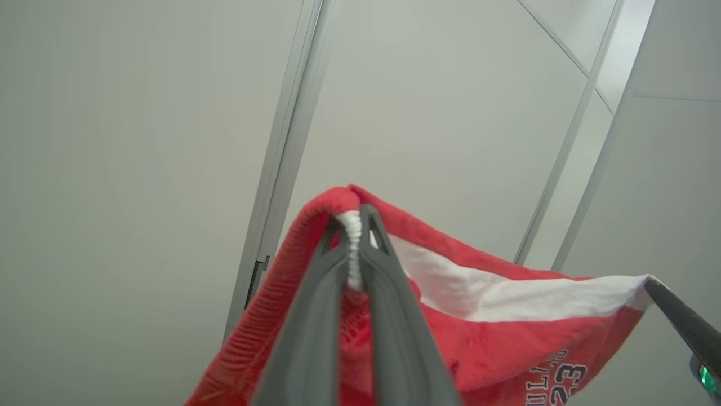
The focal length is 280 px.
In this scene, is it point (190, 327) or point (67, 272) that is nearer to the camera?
point (67, 272)

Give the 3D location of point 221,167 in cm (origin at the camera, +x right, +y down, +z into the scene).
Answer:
(-23.6, -4.5, 47.0)

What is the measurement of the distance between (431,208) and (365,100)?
0.369 m

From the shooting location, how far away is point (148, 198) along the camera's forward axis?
426mm

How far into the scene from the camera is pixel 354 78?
1.817 ft

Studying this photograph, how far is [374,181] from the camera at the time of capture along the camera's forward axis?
2.139ft

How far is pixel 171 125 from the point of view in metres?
0.414

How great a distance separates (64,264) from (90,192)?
11.8 cm

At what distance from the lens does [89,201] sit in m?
0.386

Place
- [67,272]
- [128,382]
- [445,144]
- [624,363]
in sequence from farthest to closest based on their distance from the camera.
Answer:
[624,363] → [445,144] → [128,382] → [67,272]

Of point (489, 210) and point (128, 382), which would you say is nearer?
point (128, 382)

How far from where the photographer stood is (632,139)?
855 mm

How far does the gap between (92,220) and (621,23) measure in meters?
1.582

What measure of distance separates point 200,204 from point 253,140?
142 mm

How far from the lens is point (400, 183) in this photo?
69.6 cm

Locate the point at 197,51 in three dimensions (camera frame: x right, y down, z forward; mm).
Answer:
(-242, -212, 404)

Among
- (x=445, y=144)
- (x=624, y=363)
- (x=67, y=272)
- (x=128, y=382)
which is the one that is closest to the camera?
(x=67, y=272)

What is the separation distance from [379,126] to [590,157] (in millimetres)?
925

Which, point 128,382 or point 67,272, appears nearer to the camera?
point 67,272

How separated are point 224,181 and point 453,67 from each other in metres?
0.587

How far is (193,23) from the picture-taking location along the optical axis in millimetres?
392

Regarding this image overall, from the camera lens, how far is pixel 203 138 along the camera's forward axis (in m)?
0.443

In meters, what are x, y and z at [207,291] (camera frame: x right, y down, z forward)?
(-0.289, 0.187, 0.517)
